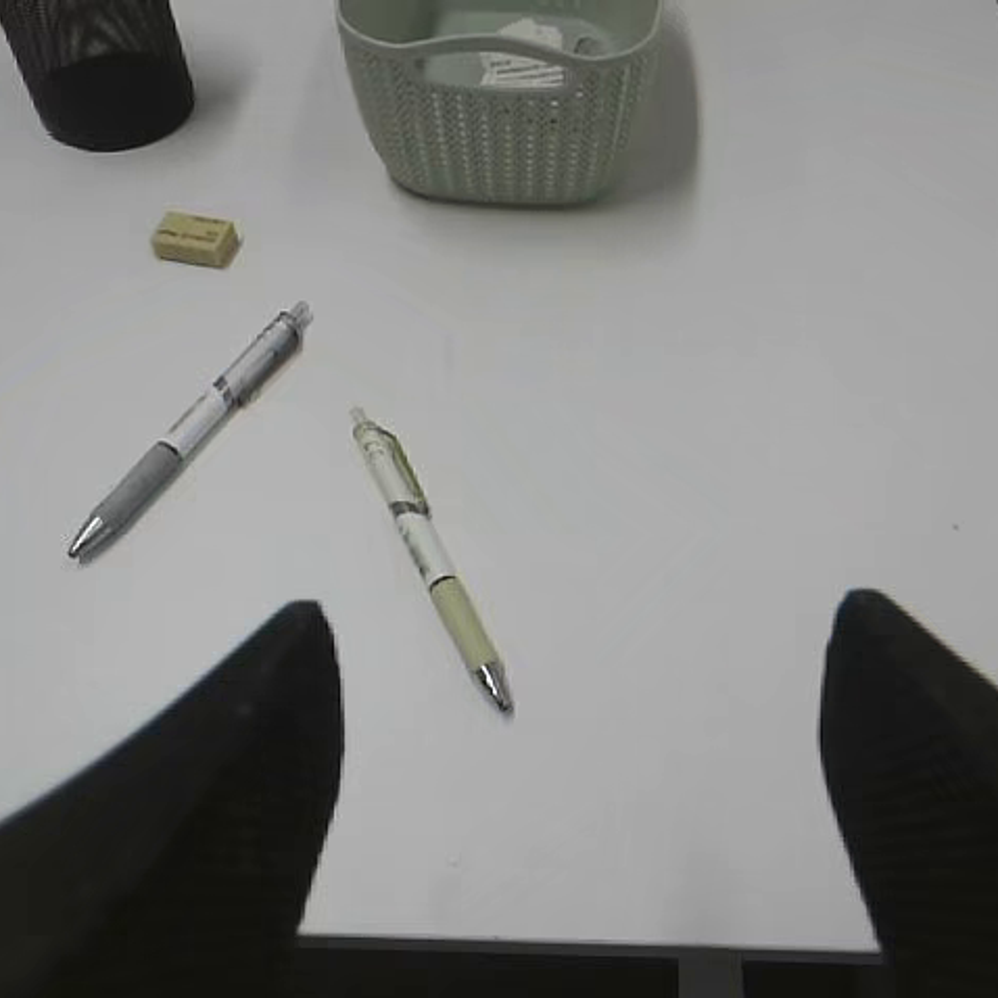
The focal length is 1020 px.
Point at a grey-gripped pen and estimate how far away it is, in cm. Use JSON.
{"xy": [184, 431], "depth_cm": 40.8}
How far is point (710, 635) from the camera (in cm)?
37.5
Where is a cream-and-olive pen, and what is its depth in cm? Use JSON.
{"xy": [426, 558], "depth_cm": 37.9}
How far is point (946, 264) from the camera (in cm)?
50.6
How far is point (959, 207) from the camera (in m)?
0.53
